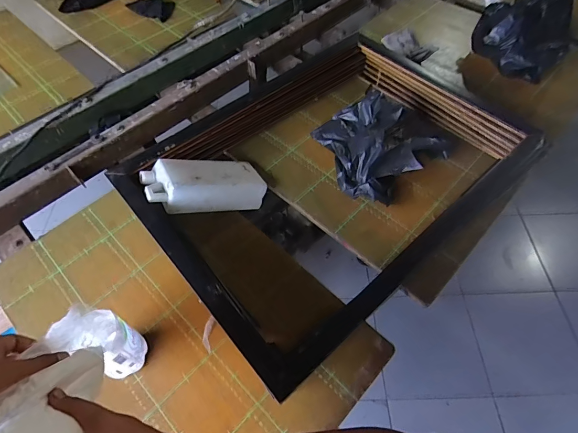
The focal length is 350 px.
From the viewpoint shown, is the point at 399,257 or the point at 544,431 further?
the point at 544,431

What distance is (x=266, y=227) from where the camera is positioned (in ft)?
3.691

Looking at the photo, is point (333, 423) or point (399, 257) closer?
point (333, 423)

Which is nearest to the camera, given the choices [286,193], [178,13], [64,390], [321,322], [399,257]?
[64,390]

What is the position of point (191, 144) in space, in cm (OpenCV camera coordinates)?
(-18.7, -13.8, 66.5)

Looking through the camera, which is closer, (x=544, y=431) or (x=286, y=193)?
(x=286, y=193)

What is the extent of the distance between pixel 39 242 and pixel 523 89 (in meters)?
1.109

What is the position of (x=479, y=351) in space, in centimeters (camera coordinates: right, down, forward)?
(80.5, 57.2, 146.6)

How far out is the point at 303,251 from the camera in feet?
4.429

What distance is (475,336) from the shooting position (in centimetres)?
146.6

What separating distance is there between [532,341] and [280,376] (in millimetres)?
1418

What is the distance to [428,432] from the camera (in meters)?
1.255

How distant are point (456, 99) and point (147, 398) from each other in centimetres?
76.1

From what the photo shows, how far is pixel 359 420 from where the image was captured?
125.7cm

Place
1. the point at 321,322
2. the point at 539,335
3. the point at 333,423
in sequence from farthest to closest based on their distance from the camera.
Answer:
1. the point at 539,335
2. the point at 321,322
3. the point at 333,423

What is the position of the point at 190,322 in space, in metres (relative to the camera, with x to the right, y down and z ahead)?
(-0.159, 0.170, 0.556)

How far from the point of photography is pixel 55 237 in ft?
2.125

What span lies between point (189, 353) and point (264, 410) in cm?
14.2

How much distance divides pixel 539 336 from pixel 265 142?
1381mm

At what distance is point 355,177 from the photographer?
2.165 feet

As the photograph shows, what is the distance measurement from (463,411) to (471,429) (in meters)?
0.084

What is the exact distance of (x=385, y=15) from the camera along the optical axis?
105.1 centimetres

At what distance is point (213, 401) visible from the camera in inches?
19.57
